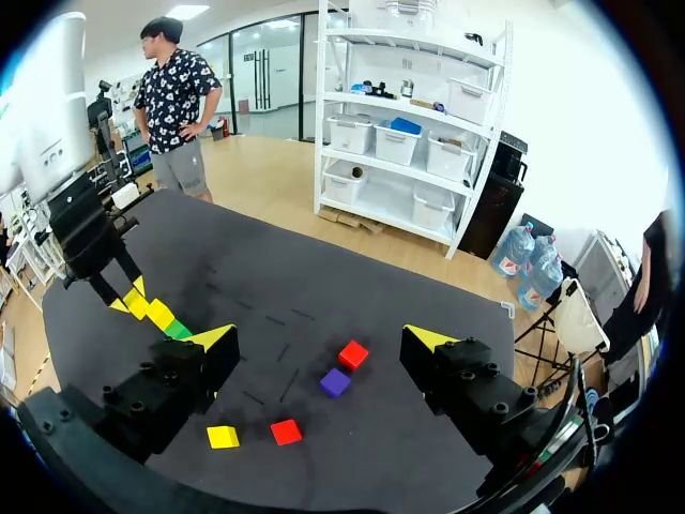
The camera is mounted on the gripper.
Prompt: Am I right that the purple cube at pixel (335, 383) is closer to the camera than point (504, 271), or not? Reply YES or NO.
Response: YES

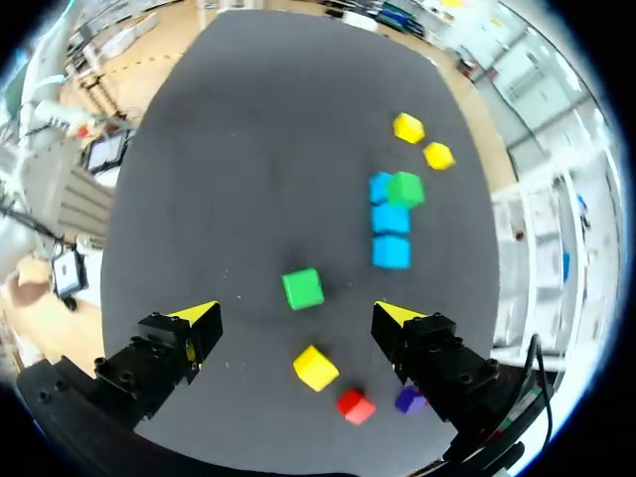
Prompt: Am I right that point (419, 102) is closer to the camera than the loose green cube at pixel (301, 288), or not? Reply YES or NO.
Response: NO

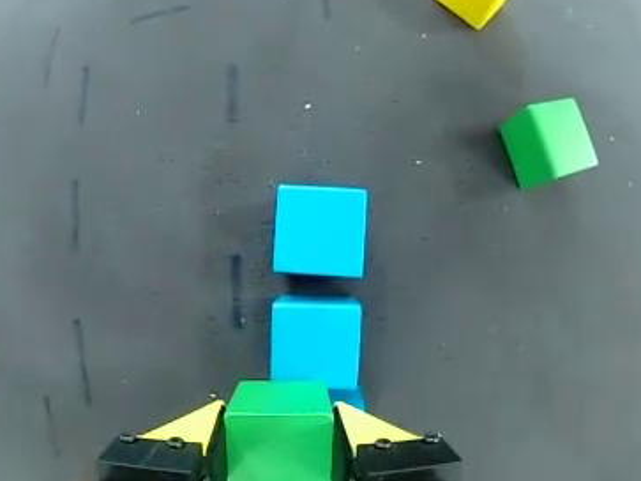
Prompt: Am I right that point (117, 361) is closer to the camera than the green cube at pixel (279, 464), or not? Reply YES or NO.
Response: NO

